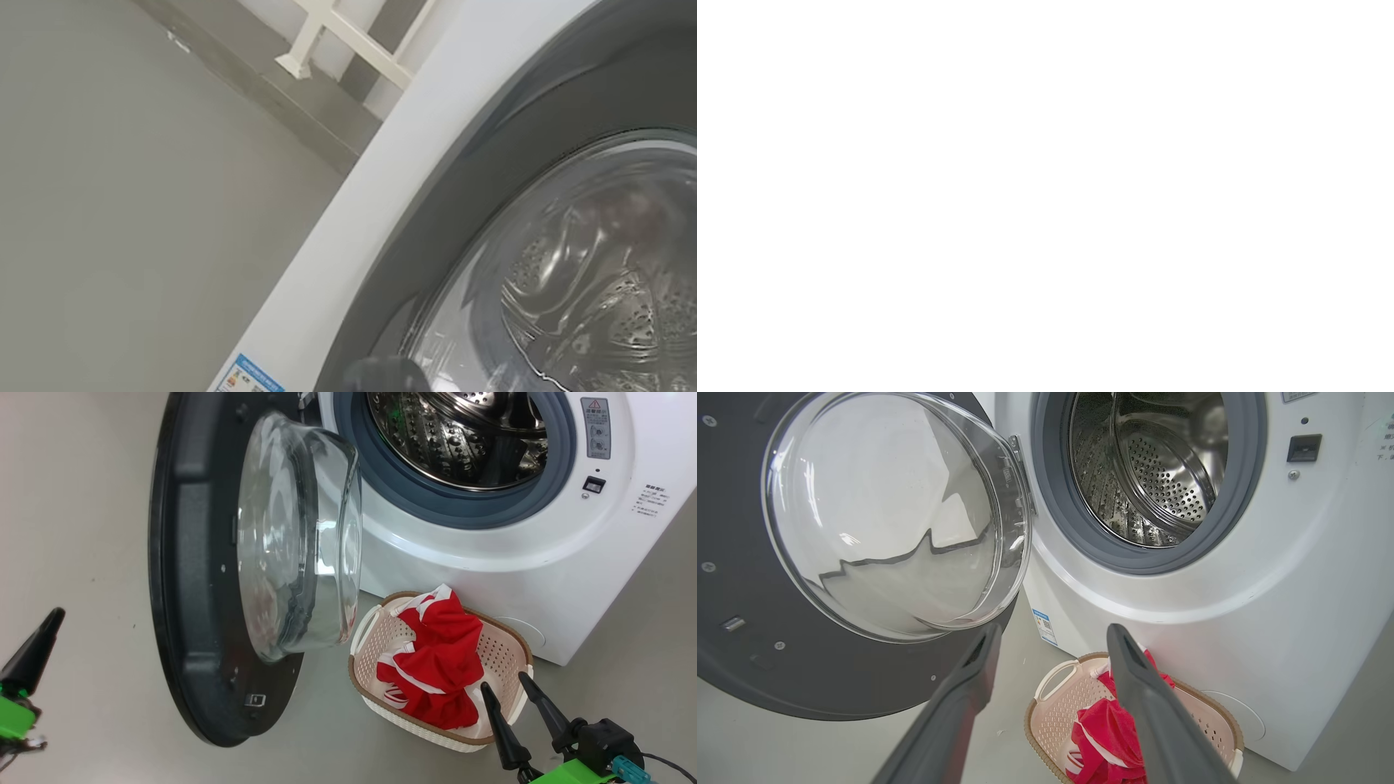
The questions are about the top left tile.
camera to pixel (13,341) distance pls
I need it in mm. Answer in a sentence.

Pixel (13,341) is at a depth of 721 mm.

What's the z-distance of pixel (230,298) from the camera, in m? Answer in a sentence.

Relative to the camera, pixel (230,298) sits at a depth of 0.941 m.

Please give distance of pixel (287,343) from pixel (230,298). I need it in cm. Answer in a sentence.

The estimated distance from pixel (230,298) to pixel (287,343) is 30.1 cm.

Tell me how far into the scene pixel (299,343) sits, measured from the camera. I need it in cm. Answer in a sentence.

Along the camera's viewing axis, pixel (299,343) is 65.6 cm out.

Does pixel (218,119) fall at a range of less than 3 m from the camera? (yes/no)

Yes

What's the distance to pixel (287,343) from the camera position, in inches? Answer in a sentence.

In this image, the depth of pixel (287,343) is roughly 26.1 in.

